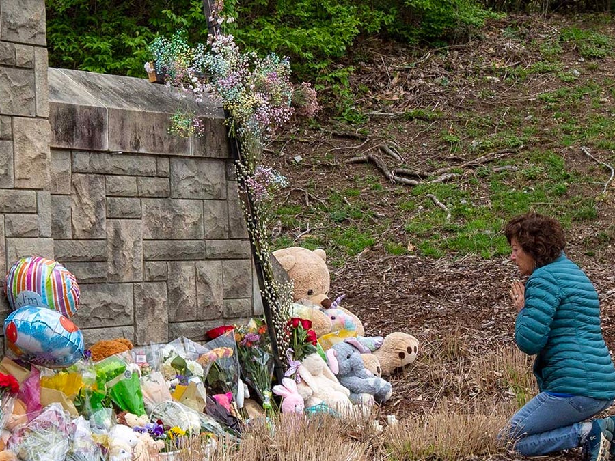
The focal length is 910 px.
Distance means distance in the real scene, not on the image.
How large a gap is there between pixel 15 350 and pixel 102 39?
23.4 feet

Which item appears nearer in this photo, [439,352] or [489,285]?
[439,352]

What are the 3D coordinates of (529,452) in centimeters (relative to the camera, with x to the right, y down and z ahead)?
(110, 110, 448)

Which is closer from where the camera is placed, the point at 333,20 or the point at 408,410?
the point at 408,410

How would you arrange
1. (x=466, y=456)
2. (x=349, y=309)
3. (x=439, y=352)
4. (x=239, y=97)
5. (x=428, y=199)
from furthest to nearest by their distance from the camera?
(x=428, y=199), (x=349, y=309), (x=439, y=352), (x=239, y=97), (x=466, y=456)

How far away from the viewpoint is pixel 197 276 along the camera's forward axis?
219 inches

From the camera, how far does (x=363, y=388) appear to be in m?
5.81

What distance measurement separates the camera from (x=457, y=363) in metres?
6.48

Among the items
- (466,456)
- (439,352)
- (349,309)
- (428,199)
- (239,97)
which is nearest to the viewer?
(466,456)

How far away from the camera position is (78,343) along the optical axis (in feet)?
14.0

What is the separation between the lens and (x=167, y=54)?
562cm

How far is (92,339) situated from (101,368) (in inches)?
14.4

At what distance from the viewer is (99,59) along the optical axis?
10.6m

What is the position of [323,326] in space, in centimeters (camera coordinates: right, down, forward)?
(11, 66, 629)

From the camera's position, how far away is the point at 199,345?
537 centimetres

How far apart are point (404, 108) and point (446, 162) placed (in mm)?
1587

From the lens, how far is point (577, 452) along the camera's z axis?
15.6 ft

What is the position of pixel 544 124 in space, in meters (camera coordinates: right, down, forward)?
(3.03, -1.36, 11.57)

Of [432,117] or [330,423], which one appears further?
[432,117]

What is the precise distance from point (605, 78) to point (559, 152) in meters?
2.47

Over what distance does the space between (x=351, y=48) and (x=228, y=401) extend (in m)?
9.26

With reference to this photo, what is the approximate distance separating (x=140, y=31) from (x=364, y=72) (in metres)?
3.76

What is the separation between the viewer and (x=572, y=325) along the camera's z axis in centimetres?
437
